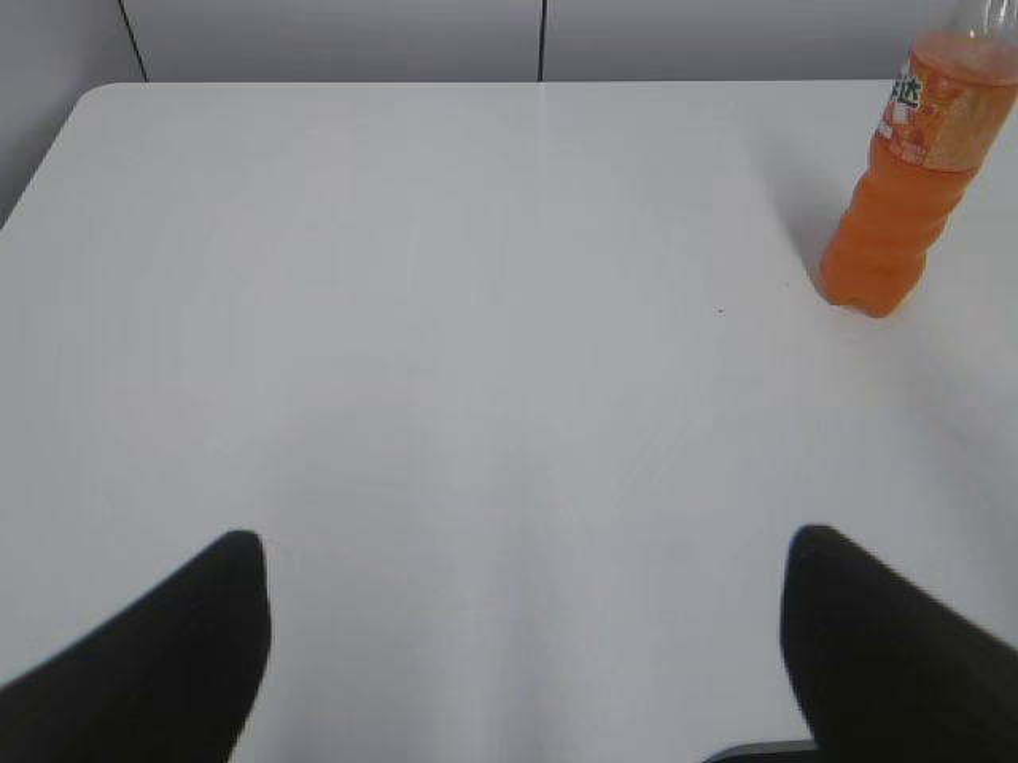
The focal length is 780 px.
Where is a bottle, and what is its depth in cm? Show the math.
Pixel: (909, 207)
Endpoints: (877, 127), (973, 178)
Size in pixels = sqrt((973 - 877)^2 + (178 - 127)^2) = 109 px
Real size: about 5.8 cm
Distance = focal length * real size / size in pixels = 780 * 5.8 / 109 = 41.5 cm
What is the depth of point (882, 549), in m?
0.377
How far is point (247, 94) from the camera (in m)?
0.673
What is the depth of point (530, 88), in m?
0.683
